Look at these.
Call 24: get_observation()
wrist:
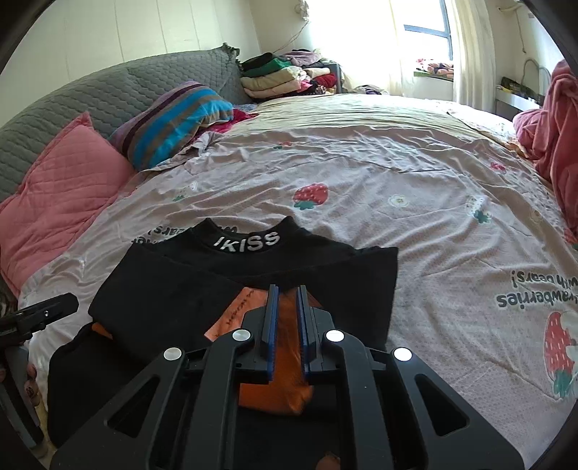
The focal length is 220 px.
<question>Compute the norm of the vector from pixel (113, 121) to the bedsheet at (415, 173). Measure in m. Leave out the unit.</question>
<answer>1.14</answer>
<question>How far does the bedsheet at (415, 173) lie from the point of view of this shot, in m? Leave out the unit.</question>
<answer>0.36</answer>
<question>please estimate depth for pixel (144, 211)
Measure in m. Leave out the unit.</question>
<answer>0.44</answer>
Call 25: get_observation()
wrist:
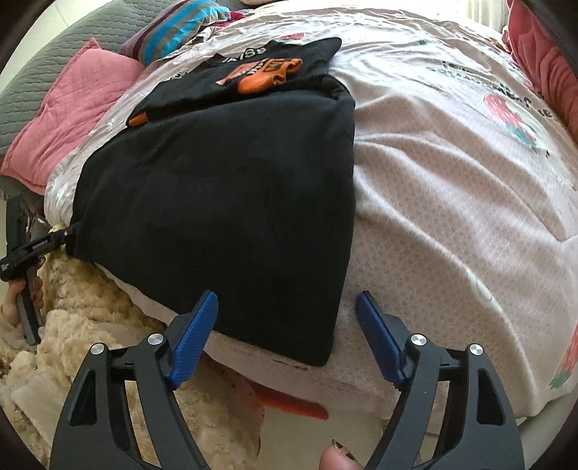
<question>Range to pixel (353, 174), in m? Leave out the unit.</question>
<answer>0.13</answer>
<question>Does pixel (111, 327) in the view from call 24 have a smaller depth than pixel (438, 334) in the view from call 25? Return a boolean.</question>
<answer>False</answer>
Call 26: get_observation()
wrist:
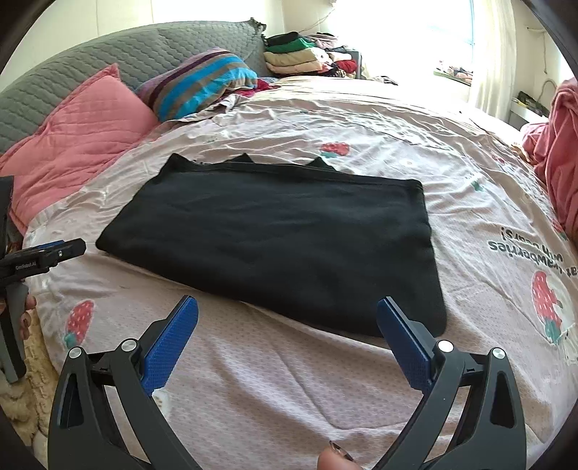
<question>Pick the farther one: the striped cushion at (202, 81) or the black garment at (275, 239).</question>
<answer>striped cushion</answer>
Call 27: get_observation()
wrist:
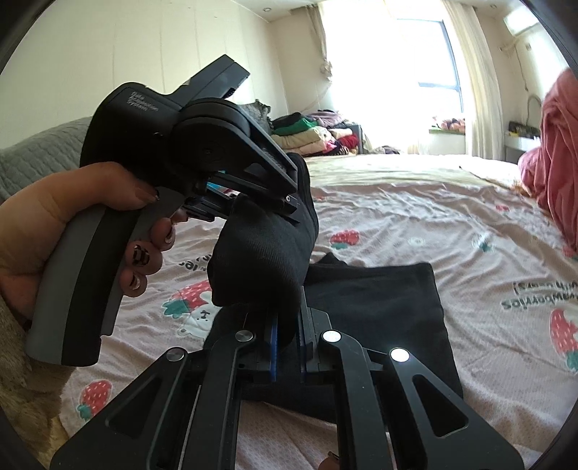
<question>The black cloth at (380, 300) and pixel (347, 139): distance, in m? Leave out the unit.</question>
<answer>2.18</answer>
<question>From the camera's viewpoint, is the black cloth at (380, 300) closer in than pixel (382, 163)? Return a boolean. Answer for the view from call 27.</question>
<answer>True</answer>
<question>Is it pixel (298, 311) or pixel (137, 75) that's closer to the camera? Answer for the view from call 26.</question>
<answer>pixel (298, 311)</answer>
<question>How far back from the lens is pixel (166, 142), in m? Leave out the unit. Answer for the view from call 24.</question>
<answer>0.66</answer>
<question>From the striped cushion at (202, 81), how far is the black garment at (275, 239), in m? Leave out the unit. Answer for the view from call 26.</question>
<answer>0.84</answer>
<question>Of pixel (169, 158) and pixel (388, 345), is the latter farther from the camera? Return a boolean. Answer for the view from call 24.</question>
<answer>False</answer>
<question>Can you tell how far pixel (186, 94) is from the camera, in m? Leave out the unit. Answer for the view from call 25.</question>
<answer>0.25</answer>
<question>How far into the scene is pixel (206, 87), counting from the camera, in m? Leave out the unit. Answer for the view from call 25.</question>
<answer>0.25</answer>
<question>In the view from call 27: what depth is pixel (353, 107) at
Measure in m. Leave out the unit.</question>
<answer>2.33</answer>
